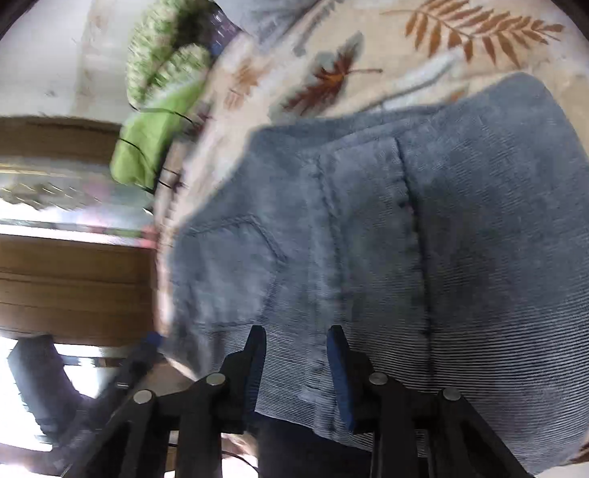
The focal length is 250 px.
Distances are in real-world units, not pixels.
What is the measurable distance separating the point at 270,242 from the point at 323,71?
195 millimetres

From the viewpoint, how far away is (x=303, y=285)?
0.551 ft

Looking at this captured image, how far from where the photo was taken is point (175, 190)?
54.3 cm

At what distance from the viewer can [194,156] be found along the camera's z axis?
0.493 m

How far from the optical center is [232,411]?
0.061 metres

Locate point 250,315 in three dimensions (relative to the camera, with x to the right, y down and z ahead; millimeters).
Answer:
(-37, 64, 200)

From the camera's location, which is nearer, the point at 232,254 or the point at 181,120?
the point at 232,254

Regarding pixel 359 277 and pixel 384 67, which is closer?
pixel 359 277

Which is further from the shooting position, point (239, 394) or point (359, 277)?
point (359, 277)

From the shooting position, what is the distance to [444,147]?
10.8 cm

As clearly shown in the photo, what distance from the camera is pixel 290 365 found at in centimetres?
16.0

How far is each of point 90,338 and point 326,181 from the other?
104.1cm

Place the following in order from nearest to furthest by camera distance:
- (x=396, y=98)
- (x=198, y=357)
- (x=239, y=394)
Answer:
1. (x=239, y=394)
2. (x=396, y=98)
3. (x=198, y=357)

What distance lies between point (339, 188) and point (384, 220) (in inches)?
1.58

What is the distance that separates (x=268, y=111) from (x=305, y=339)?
268 millimetres

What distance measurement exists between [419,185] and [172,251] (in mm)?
304

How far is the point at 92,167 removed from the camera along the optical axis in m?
0.794

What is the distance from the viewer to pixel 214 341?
0.228 metres

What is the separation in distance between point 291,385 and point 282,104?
0.956ft

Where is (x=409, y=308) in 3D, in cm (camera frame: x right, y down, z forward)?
(5.8, 3.4, 11.1)

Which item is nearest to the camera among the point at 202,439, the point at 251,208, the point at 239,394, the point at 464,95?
the point at 202,439

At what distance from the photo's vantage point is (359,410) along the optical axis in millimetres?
62

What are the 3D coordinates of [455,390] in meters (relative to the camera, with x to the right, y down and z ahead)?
(0.056, 0.050, 0.059)
